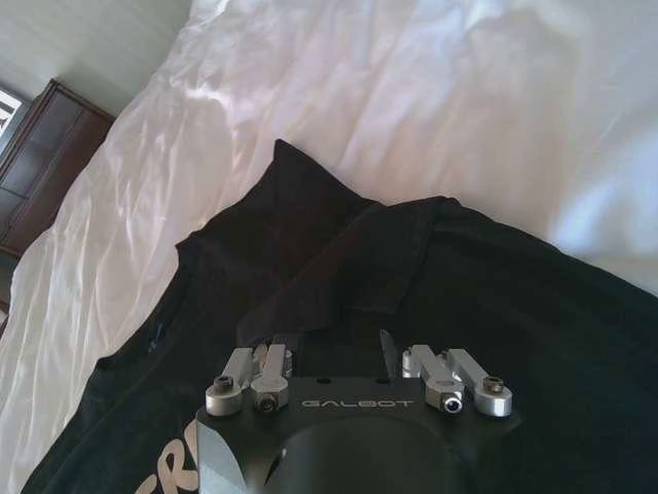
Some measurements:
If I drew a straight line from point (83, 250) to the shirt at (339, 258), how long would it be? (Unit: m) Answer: 0.725 m
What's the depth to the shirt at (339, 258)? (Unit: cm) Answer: 27.0 cm
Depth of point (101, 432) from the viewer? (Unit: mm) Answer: 371 mm
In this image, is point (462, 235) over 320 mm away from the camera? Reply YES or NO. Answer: NO
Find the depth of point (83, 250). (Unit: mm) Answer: 801 mm
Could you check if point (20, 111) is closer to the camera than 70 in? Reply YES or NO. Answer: NO
